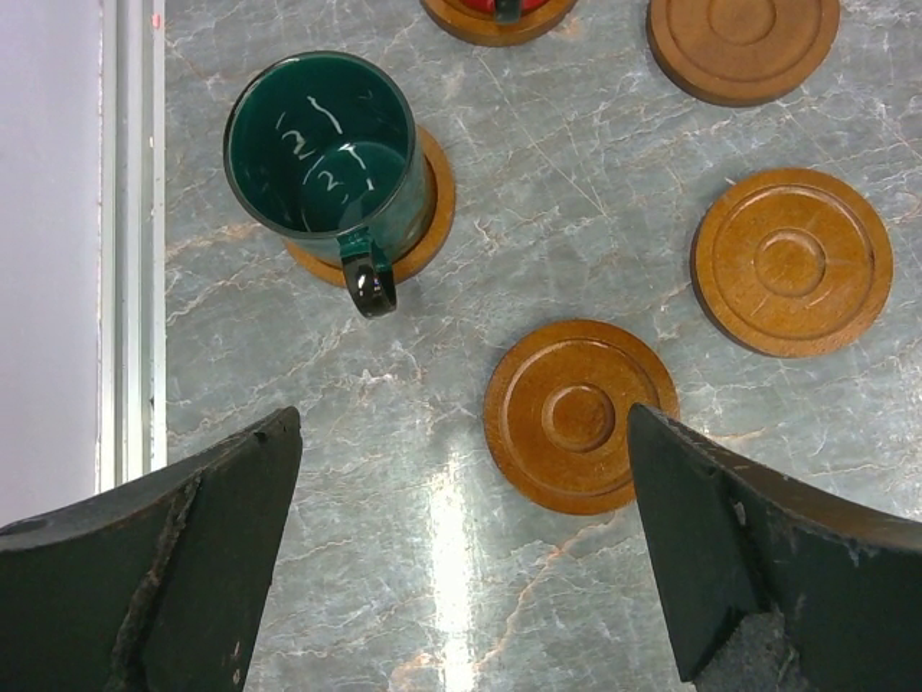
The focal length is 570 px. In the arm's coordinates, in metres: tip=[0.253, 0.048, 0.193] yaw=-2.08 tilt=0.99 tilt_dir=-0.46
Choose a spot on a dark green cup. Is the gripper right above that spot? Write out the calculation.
Dark green cup: at (324, 162)
Going straight down, the gripper lands at: (490, 419)
Offset right in the image ≈ -0.095 m
Offset up in the image ≈ 0.150 m
Image right, in the arm's axes = (cos(yaw), sin(yaw)) = (cos(-2.08), sin(-2.08)) = (-0.487, -0.873)
Image up, in the arm's axes = (-sin(yaw), cos(yaw)) = (0.873, -0.487)
Move = offset right × image right + offset up × image up = -0.095 × (-0.487, -0.873) + 0.150 × (0.873, -0.487) = (0.177, 0.010) m
Target = tip + move = (0.253, 0.048) + (0.177, 0.010) = (0.430, 0.058) m
Distance to move = √(0.177² + 0.010²) = 0.177 m
Lined up (within 0.02 m)? 0.177 ≥ 0.02, so no
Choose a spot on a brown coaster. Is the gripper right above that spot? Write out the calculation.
Brown coaster: at (565, 388)
Going straight down, the gripper lands at: (490, 419)
Offset right in the image ≈ 0.042 m
Offset up in the image ≈ 0.017 m
Image right, in the arm's axes = (cos(yaw), sin(yaw)) = (cos(-2.08), sin(-2.08)) = (-0.487, -0.873)
Image up, in the arm's axes = (-sin(yaw), cos(yaw)) = (0.873, -0.487)
Move = offset right × image right + offset up × image up = 0.042 × (-0.487, -0.873) + 0.017 × (0.873, -0.487) = (-0.006, -0.045) m
Target = tip + move = (0.253, 0.048) + (-0.006, -0.045) = (0.247, 0.003) m
Distance to move = √((-0.006)² + (-0.045)²) = 0.045 m
Lined up (within 0.02 m)? 0.045 ≥ 0.02, so no
